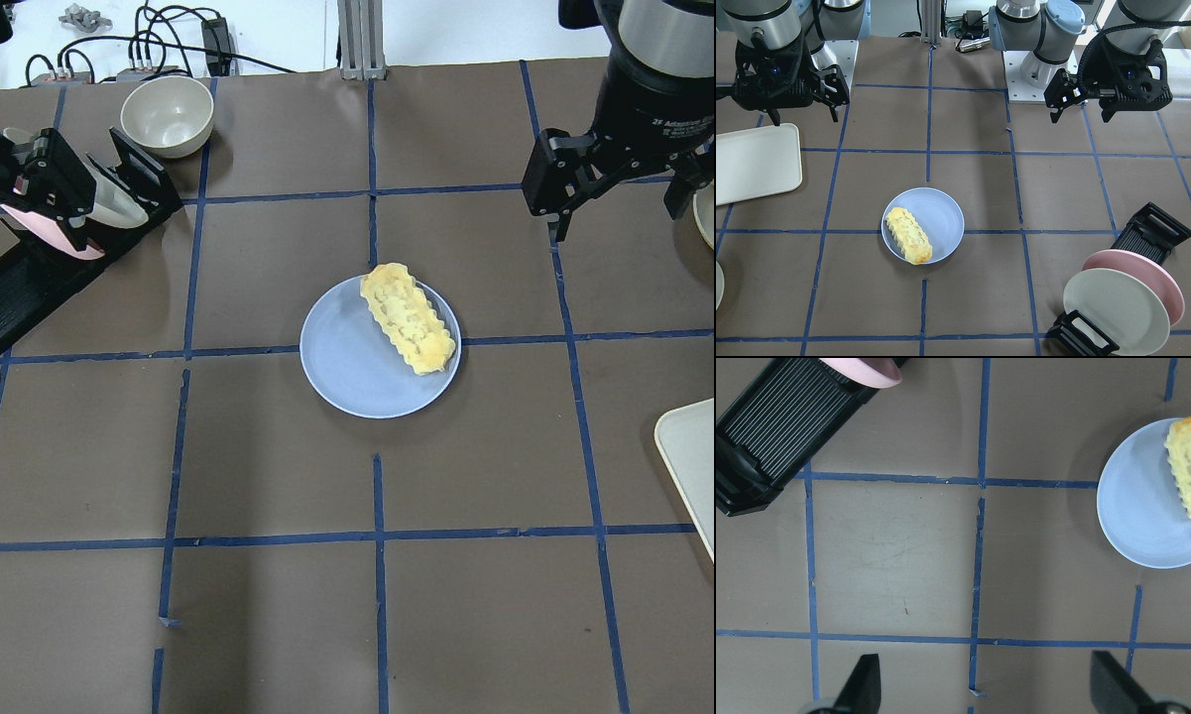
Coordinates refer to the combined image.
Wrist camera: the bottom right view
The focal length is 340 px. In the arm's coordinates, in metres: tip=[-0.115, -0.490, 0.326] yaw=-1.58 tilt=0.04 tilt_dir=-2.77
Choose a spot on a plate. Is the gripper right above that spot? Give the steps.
Plate: at (1143, 517)
Where the gripper would land: (962, 543)
Offset right in the picture: about 0.254 m
Offset up in the picture: about 0.030 m
Picture right, in the arm's axes = (cos(yaw), sin(yaw)) = (cos(-1.58), sin(-1.58)) = (-0.009, -1.000)
Picture up, in the arm's axes = (-sin(yaw), cos(yaw)) = (1.000, -0.009)
Move = offset right * picture right + offset up * picture up = 0.254 * (-0.009, -1.000) + 0.030 * (1.000, -0.009) = (0.028, -0.254) m
Goal = tip + move = (-0.115, -0.490) + (0.028, -0.254) = (-0.087, -0.744) m
Distance to move = sqrt(0.028^2 + (-0.254)^2) = 0.256 m
Lined up (within 0.02 m)? 0.256 >= 0.02, so no
